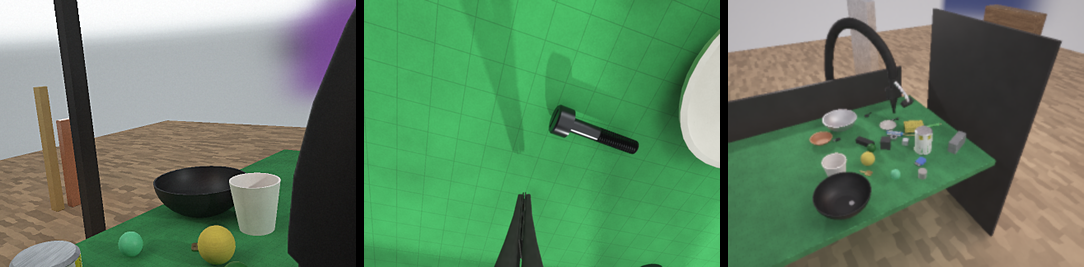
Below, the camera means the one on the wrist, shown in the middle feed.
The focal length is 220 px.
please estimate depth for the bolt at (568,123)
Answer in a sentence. The depth is 102 mm.
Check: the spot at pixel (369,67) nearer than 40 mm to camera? Nope
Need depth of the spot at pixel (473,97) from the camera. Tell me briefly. Approximately 109 mm.
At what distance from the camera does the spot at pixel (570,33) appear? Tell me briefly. About 97 mm from the camera.
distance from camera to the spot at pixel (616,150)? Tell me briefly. 128 mm.
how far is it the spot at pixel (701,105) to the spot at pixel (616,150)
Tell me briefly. About 48 mm apart.
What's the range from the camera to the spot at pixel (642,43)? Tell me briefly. Looks like 100 mm.
